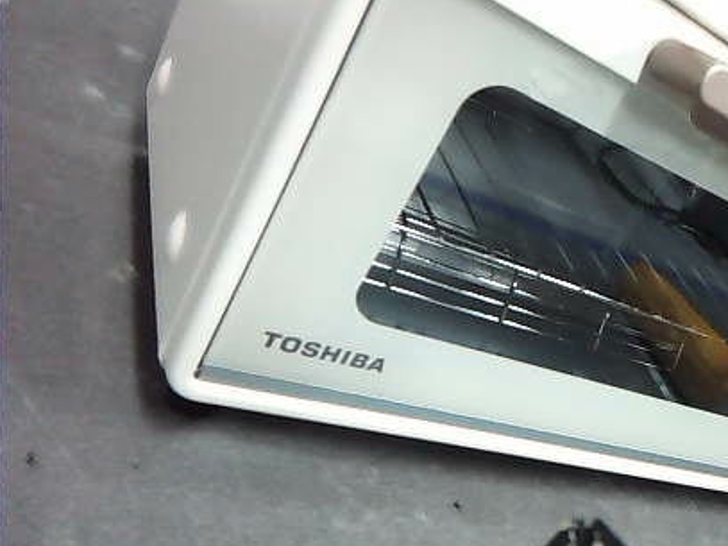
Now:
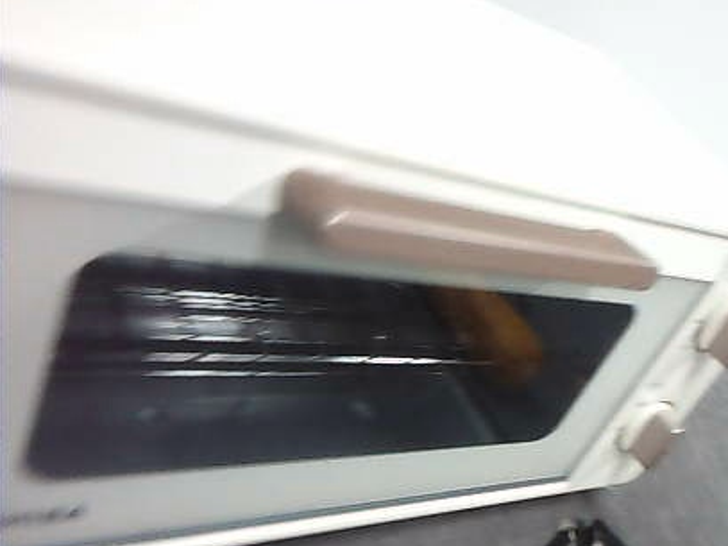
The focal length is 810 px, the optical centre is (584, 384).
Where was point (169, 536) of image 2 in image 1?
[437, 419]
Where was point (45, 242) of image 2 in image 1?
[465, 56]
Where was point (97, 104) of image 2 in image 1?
out of view
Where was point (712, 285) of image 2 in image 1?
out of view
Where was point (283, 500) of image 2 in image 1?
[536, 413]
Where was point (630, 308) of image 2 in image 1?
out of view
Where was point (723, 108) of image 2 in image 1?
out of view
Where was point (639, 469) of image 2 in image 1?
out of view
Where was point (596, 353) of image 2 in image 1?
out of view
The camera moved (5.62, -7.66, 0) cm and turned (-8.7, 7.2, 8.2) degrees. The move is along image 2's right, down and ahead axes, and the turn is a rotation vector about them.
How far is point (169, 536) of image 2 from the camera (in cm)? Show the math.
In image 1: (437, 419)
Lens distortion: small
Corrected for the turn = (437, 419) rotated by (8.7, -7.2, -8.2) degrees = (326, 324)
Parallax in y = 324 - 536 = -212 px
Pixels from centre = 324 - 384 = -60 px
Depth = (focal length × move down - pixels from centre × move ahead) / parallax = (810 × (-7.66) - (-60) × 0) / (-212) = (-6204.6 - 0) / (-212) = -6204.6 / (-212) = 29.3 cm
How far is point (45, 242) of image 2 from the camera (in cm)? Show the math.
In image 1: (465, 56)
Lens distortion: small
Corrected for the turn = (465, 56) rotated by (8.7, -7.2, -8.2) degrees = (284, -80)
Parallax in y = -80 - 242 = -322 px
Pixels from centre = -80 - 384 = -464 px
Depth = (focal length × move down - pixels from centre × move ahead) / parallax = (810 × (-7.66) - (-464) × 0) / (-322) = (-6204.6 - 0) / (-322) = -6204.6 / (-322) = 19.3 cm
